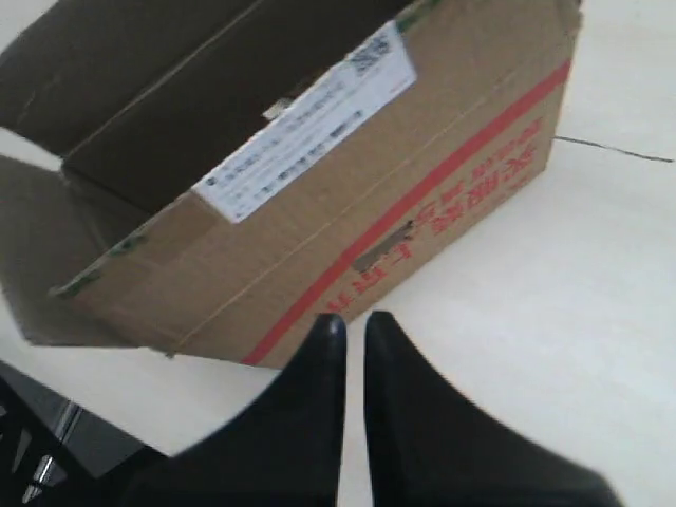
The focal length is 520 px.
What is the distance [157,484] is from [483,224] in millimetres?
384

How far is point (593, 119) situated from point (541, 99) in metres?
0.145

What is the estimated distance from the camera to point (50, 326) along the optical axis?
0.626ft

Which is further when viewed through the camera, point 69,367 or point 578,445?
point 69,367

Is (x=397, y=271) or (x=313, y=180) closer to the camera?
(x=313, y=180)

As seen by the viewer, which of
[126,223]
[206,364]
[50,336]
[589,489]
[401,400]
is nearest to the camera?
[589,489]

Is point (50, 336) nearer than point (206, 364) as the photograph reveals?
Yes

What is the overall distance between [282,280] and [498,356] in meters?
0.191

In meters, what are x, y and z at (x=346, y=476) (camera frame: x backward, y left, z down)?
(-0.385, -0.007, 0.180)

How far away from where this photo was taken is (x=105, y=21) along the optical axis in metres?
0.284

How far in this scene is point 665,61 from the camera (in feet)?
1.368

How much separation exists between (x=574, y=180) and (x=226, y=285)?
29.1 centimetres

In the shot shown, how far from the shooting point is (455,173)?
12.06 inches

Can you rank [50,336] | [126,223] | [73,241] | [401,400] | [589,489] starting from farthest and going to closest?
1. [126,223]
2. [73,241]
3. [50,336]
4. [401,400]
5. [589,489]

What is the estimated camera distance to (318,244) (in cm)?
27.0

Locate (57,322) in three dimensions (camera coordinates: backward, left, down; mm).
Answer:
(-195, 104, 34)

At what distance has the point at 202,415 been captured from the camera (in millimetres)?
429

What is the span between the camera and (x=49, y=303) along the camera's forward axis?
0.659ft

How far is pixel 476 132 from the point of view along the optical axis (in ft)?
0.927

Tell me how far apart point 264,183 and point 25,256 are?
10.2 centimetres

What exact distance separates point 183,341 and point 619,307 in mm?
297

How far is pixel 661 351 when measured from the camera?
35.5 centimetres

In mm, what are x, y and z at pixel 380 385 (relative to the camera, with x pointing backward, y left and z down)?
(-86, -7, 25)
